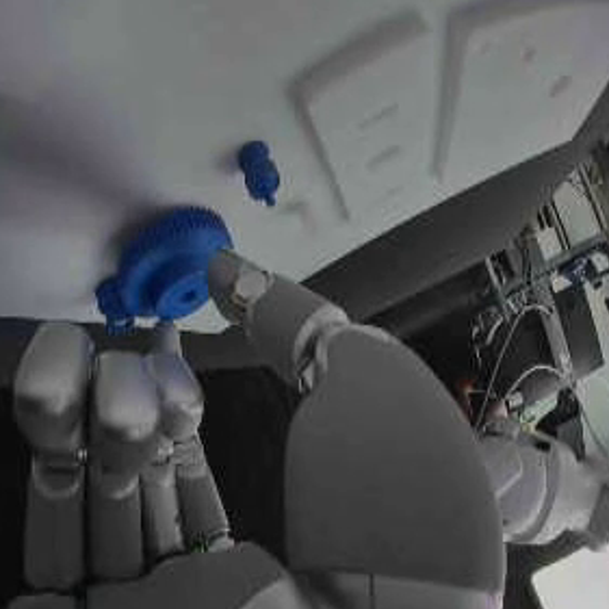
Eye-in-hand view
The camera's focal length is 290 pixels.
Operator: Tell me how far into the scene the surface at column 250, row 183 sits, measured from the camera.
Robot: 0.111m
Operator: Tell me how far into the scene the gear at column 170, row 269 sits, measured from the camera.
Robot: 0.122m
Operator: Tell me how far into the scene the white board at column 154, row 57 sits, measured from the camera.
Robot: 0.065m
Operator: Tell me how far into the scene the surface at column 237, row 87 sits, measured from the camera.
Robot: 0.087m
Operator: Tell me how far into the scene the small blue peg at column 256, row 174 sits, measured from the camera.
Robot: 0.109m
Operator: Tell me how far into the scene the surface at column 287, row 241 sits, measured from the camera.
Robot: 0.198m
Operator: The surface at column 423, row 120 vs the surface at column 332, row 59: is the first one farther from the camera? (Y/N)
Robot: Y
